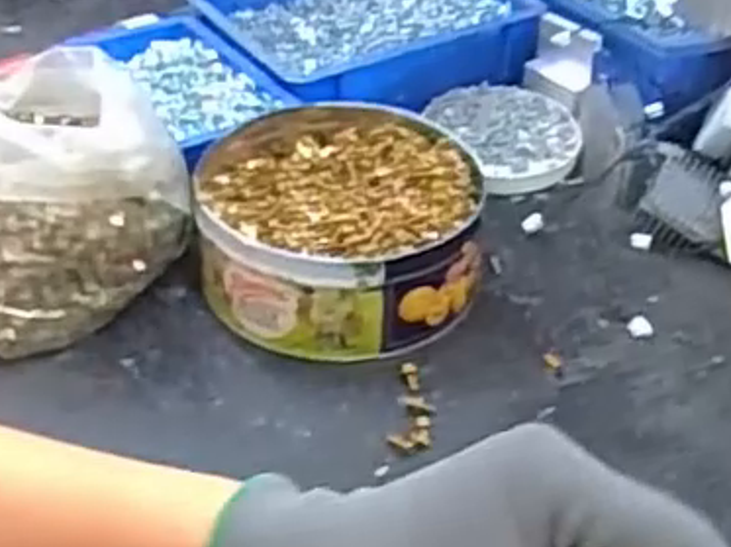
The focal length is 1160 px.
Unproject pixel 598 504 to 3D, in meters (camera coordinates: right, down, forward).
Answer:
(0.059, 0.057, 0.301)

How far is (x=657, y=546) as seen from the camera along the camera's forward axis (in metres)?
0.299

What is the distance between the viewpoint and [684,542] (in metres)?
0.298

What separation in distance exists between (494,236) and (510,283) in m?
0.034

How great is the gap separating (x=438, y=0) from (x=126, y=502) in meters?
0.519

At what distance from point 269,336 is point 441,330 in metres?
0.088

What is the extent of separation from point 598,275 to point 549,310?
0.041 meters

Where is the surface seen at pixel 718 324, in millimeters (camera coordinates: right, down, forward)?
(182, 25, 610)

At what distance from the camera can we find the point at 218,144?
0.642 meters

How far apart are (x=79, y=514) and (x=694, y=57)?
1.614 ft

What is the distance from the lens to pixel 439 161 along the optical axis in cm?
63.0

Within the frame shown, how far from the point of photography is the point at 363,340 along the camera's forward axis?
0.572 meters

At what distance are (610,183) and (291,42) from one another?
235mm

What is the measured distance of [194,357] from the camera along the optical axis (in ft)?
1.899

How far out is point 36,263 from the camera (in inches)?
21.96

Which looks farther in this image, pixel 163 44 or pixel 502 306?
pixel 163 44

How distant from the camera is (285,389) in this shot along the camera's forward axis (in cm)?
56.8

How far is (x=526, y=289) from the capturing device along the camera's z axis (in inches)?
24.86

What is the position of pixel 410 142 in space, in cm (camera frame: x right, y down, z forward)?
(2.5, -7.3, 64.1)
